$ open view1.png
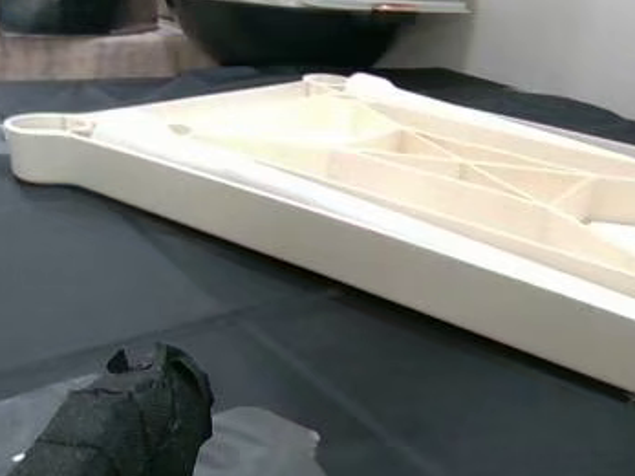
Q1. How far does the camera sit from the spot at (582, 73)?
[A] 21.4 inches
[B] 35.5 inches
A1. [B] 35.5 inches

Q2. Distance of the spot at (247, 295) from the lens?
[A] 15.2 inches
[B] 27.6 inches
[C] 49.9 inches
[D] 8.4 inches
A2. [A] 15.2 inches

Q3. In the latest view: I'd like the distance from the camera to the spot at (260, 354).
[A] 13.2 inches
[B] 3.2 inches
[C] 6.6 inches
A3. [A] 13.2 inches

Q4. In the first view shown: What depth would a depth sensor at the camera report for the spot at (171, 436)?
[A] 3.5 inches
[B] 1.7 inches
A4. [A] 3.5 inches

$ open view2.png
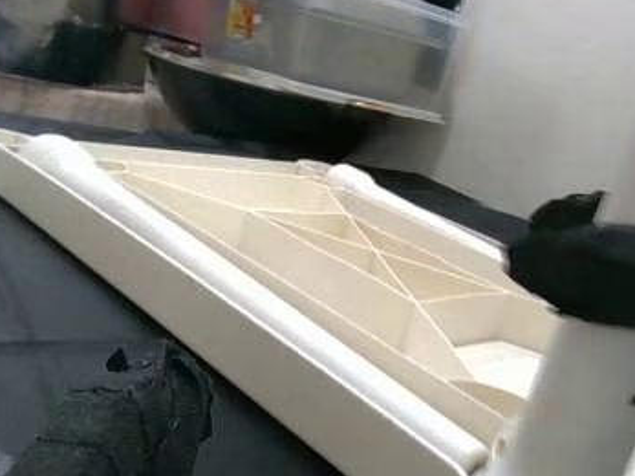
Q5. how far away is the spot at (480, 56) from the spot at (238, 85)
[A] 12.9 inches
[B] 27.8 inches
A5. [A] 12.9 inches

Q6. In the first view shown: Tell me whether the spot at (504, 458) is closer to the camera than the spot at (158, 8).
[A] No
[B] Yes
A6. [B] Yes

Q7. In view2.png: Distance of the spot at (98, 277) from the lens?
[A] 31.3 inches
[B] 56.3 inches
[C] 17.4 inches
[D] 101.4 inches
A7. [C] 17.4 inches

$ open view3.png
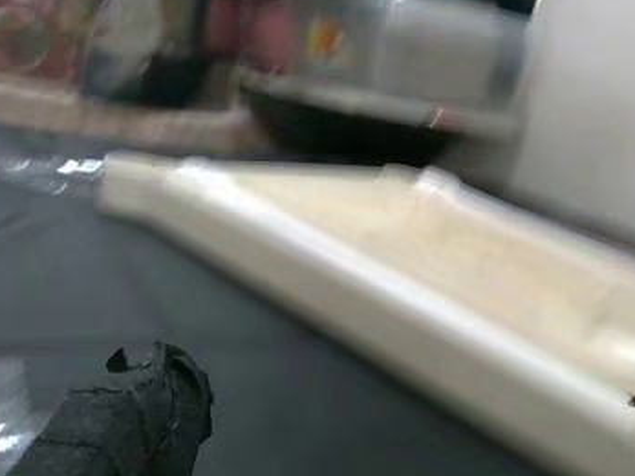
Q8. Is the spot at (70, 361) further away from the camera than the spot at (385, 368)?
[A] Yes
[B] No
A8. [B] No

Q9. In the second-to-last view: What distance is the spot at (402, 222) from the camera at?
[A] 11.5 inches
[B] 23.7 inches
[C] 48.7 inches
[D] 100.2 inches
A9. [B] 23.7 inches

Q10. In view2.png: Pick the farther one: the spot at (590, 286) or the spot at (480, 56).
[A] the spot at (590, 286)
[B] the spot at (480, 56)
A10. [B] the spot at (480, 56)

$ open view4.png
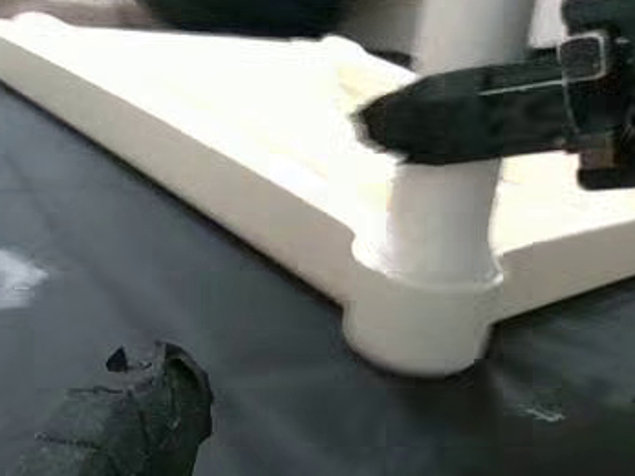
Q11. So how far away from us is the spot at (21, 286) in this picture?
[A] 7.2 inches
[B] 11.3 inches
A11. [B] 11.3 inches

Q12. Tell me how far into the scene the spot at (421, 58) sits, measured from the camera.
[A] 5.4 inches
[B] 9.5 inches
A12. [B] 9.5 inches

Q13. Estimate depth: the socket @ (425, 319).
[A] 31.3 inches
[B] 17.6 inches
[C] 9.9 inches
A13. [C] 9.9 inches

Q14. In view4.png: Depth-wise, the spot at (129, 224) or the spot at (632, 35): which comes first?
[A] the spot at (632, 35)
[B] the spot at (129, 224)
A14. [A] the spot at (632, 35)

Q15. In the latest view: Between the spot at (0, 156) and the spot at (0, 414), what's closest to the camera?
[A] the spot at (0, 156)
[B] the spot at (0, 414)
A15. [B] the spot at (0, 414)

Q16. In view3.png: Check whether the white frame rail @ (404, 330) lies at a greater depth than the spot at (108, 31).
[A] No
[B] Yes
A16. [A] No

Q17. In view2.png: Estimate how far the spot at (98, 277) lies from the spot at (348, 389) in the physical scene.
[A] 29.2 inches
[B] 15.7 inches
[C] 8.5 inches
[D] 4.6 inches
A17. [C] 8.5 inches

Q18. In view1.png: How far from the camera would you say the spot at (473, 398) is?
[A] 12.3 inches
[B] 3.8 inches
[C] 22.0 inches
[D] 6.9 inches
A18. [A] 12.3 inches

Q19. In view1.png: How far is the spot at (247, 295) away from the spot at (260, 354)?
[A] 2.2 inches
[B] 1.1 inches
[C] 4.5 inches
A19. [A] 2.2 inches

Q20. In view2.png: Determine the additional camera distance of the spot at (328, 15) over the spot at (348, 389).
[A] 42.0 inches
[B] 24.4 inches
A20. [B] 24.4 inches

